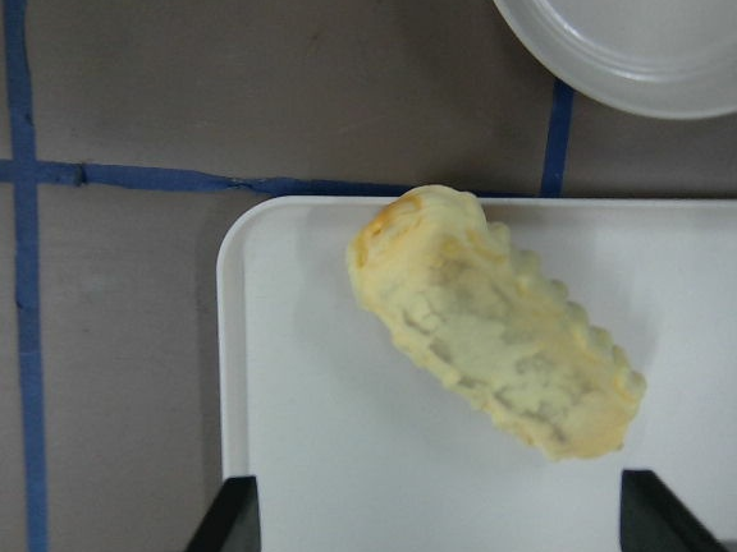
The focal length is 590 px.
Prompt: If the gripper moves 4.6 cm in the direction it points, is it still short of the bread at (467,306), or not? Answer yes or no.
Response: yes

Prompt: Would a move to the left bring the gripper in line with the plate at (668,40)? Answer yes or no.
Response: no

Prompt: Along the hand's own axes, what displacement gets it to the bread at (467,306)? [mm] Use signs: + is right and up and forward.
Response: 18, 37, 84

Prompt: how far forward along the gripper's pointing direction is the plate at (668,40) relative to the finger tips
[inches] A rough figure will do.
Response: 5

